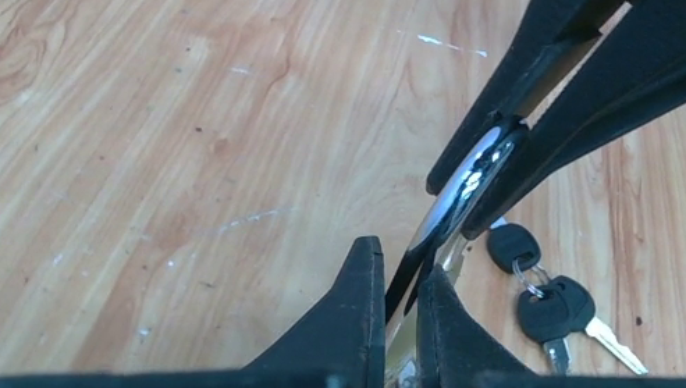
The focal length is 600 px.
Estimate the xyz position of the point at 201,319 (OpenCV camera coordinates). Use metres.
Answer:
(-0.050, 0.044, 0.220)

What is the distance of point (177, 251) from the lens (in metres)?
0.234

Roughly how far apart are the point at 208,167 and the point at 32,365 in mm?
95

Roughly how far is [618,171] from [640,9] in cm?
21.7

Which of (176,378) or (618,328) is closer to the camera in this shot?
(176,378)

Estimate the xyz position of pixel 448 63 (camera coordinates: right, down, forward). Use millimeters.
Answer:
(58, -71, 321)

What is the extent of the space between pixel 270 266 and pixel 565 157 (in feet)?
0.447

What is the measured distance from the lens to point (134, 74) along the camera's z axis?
11.01 inches

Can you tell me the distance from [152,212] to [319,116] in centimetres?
8.7

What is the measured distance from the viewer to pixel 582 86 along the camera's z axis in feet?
0.365

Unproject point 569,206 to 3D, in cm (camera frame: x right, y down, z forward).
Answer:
(10.9, 0.6, 27.7)

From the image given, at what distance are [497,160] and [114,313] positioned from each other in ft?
0.500

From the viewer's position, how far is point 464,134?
0.129 meters

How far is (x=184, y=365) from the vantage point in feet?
0.689

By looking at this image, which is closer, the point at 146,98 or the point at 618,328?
the point at 618,328

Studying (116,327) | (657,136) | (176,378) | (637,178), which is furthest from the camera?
(657,136)

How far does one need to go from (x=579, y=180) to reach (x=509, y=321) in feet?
0.304

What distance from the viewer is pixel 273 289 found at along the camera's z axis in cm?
23.0

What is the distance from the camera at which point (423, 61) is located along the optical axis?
1.043ft

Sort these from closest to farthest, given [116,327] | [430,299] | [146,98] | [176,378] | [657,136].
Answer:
1. [176,378]
2. [430,299]
3. [116,327]
4. [146,98]
5. [657,136]

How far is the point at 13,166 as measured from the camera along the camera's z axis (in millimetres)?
243

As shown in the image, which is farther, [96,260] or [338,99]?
[338,99]

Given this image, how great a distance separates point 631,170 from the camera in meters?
0.298
